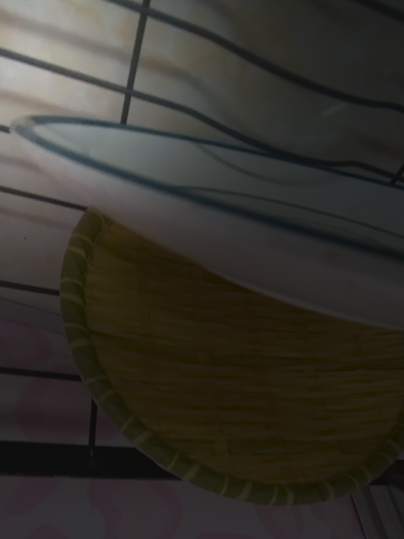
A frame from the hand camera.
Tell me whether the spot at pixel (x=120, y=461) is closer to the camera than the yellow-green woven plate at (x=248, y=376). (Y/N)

Y

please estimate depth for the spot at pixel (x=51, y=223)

25.0 cm

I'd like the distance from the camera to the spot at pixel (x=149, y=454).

13.5 cm

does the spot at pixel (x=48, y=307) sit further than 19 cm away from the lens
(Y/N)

Y

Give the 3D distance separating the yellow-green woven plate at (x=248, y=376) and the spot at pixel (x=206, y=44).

14.5 cm

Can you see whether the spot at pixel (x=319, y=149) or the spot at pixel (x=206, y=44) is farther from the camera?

The spot at pixel (x=319, y=149)

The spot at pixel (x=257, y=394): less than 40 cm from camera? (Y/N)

Y

